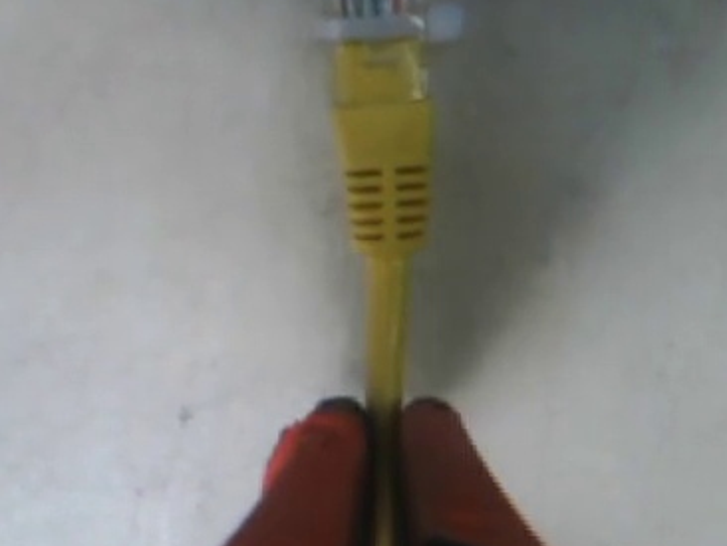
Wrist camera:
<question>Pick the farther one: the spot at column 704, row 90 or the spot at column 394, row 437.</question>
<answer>spot at column 704, row 90</answer>
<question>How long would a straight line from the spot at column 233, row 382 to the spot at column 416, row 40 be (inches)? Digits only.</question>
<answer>2</answer>
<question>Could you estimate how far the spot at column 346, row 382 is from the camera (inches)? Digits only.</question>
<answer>5</answer>
